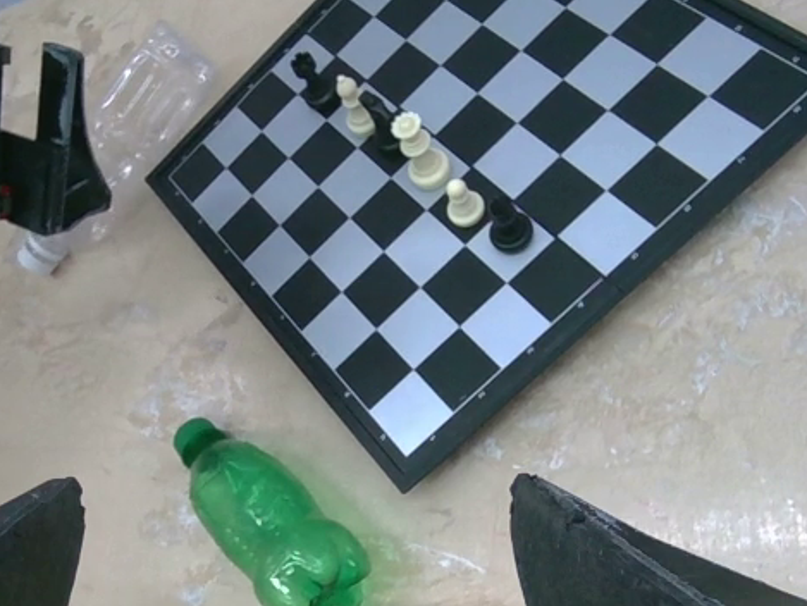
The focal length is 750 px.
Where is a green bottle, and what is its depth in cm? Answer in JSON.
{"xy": [271, 531], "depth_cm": 40.1}
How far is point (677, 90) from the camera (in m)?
0.404
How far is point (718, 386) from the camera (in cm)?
37.7
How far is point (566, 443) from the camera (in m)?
0.402
